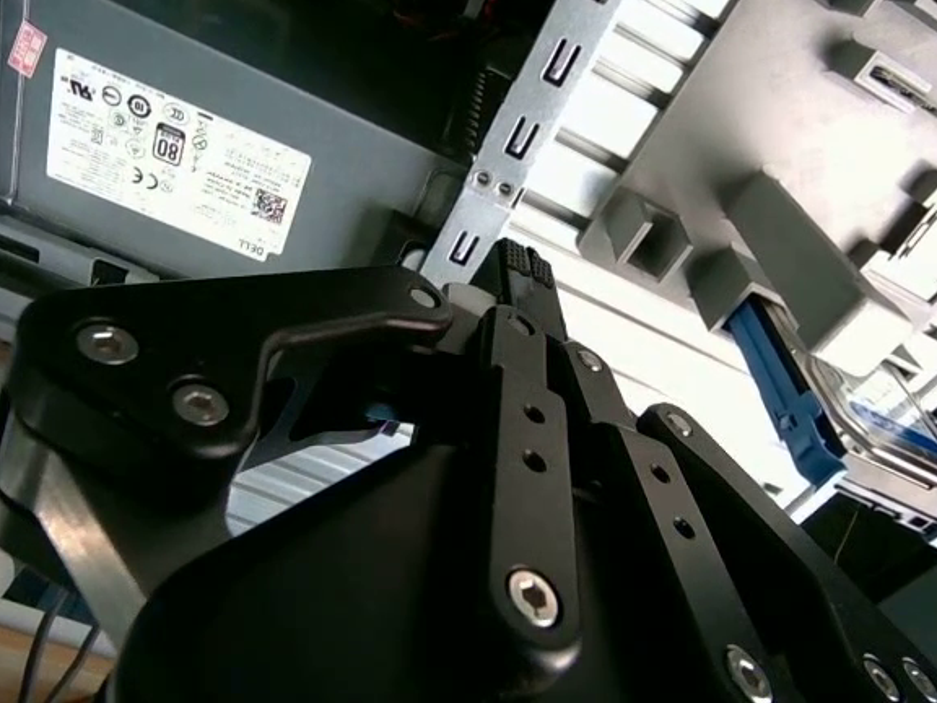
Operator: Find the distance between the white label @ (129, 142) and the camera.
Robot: The camera is 20 centimetres from the white label @ (129, 142).
